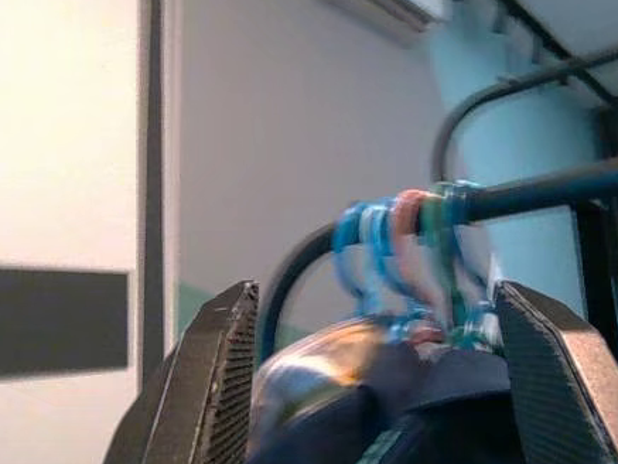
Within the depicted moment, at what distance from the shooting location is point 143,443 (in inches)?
2.81

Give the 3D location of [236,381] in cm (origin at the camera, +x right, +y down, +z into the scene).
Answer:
(-1.1, 2.3, 8.8)

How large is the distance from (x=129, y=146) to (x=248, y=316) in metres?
0.89

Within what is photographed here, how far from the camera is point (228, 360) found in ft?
0.28

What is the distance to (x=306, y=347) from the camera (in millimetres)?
278

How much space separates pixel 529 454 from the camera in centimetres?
9.1

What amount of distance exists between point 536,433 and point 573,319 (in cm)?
1.9

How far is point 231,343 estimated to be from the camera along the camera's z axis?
0.289 ft

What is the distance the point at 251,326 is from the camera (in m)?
0.10

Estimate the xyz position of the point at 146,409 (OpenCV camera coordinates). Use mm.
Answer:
(-21, 23, 76)

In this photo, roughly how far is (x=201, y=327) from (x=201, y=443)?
0.02 metres

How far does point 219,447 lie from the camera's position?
3.06 inches

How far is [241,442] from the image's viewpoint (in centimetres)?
8.9

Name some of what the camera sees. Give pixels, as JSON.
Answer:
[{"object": "rail", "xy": [611, 180]}, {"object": "navy garment", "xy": [399, 456]}]
